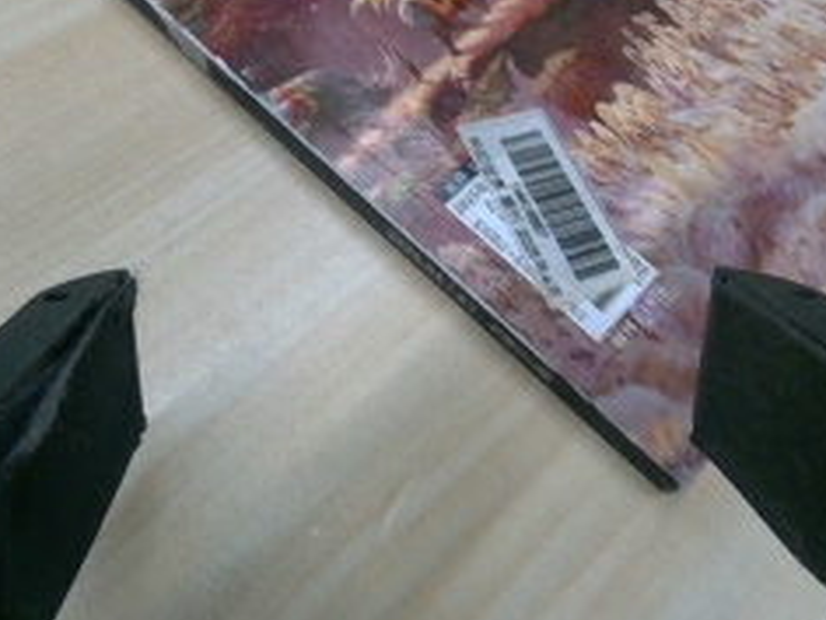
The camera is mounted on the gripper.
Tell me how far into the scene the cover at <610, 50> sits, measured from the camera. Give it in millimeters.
About 165 mm.
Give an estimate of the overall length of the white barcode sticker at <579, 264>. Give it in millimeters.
About 39 mm.
